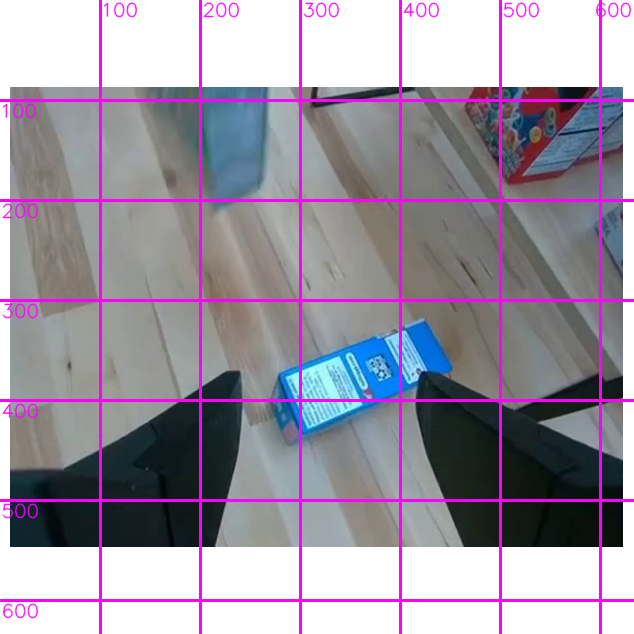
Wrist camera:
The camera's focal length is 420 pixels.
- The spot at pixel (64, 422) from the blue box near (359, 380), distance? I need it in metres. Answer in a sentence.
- The straight-line distance between the spot at pixel (64, 422) and the blue box near (359, 380) is 0.229 m.
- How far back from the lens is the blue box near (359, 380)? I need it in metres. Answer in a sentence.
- The z-distance from the camera to the blue box near (359, 380) is 0.286 m.
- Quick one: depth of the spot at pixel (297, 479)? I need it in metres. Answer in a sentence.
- In camera coordinates, the spot at pixel (297, 479) has a depth of 0.321 m.
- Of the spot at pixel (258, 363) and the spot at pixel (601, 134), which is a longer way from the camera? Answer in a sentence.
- Checking the spot at pixel (258, 363) against the spot at pixel (601, 134), the farther from the camera turns out to be the spot at pixel (258, 363).
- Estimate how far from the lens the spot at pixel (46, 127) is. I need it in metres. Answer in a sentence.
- The spot at pixel (46, 127) lies at roughly 0.414 m from the camera.
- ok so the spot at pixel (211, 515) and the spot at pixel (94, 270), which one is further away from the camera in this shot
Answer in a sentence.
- Ranking the spot at pixel (211, 515) and the spot at pixel (94, 270) by depth, the farther comes out as the spot at pixel (94, 270).
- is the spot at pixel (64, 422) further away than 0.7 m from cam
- No.
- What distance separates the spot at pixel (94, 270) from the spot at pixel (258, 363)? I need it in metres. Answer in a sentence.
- The estimated distance from the spot at pixel (258, 363) to the spot at pixel (94, 270) is 0.172 m.
